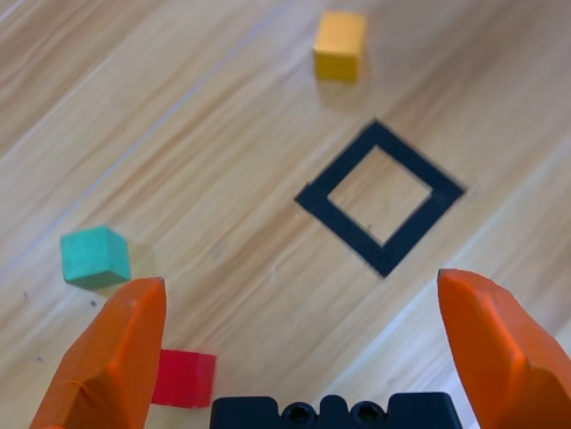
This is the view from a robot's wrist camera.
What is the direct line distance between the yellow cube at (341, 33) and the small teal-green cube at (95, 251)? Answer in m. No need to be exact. 0.27 m.
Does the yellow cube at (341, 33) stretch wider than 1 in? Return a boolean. True
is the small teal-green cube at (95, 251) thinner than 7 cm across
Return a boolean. True
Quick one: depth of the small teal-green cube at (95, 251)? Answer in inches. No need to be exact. 15 in.
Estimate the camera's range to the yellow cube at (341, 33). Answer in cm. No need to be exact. 39 cm.
